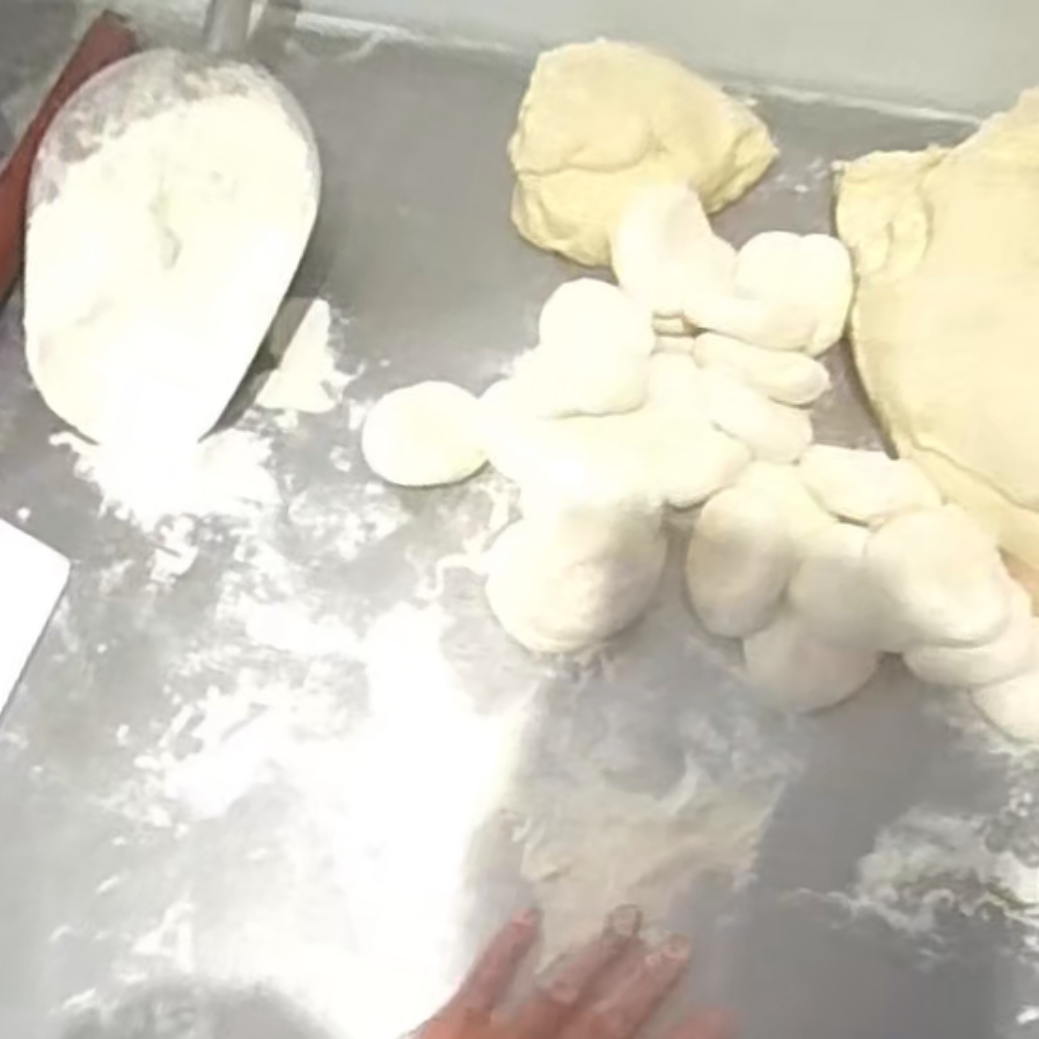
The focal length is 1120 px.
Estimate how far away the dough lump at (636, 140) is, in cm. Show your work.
Edges: (508, 151), (778, 151)
Actual span ≈ 14.3 cm
Span in the image = 778 - 508 = 270 px
Depth = focal length · actual span / span in the image = 1120 · 14.3 / 270 = 59.3 cm
